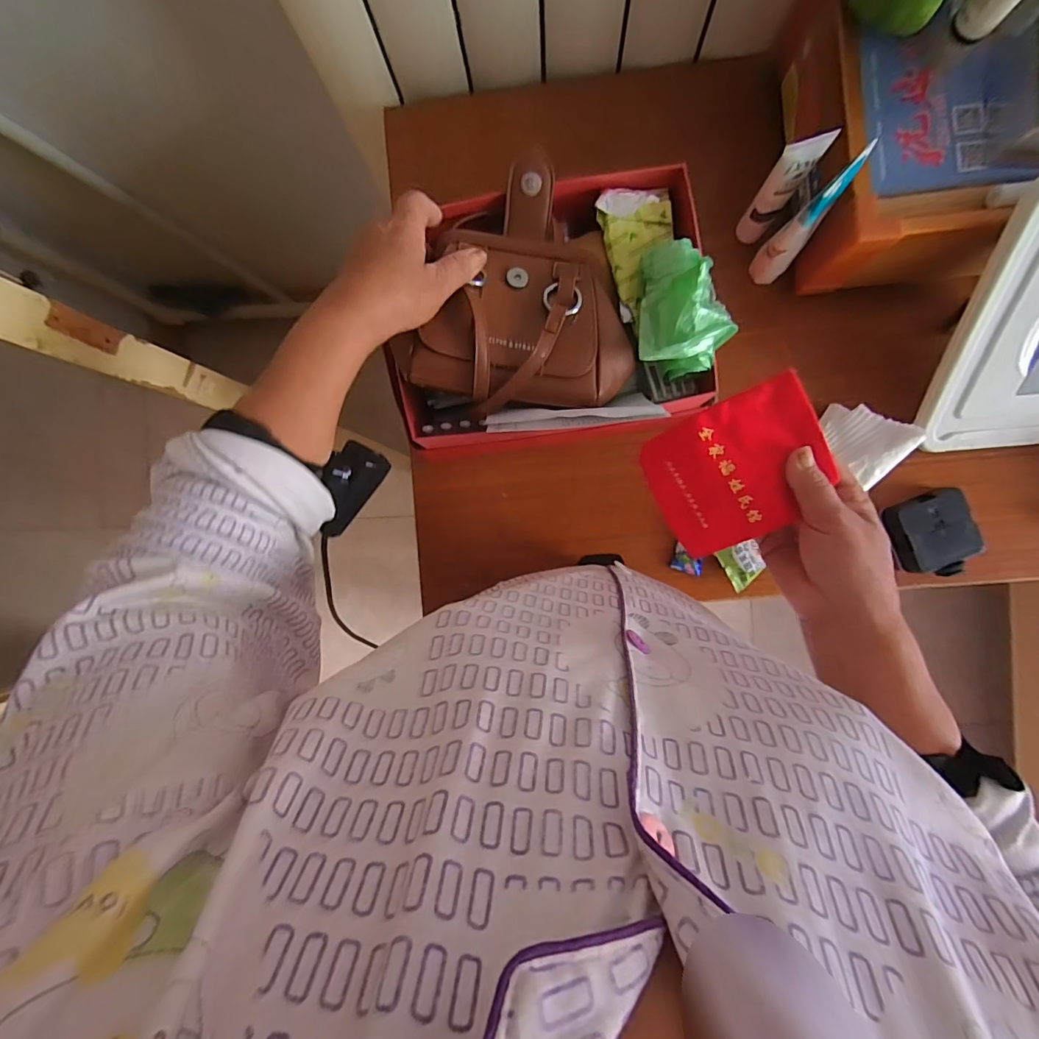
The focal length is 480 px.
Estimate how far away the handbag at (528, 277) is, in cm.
41.1
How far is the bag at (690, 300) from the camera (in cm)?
40.1
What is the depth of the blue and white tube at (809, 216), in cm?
45.3
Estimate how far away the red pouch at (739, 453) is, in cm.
34.5
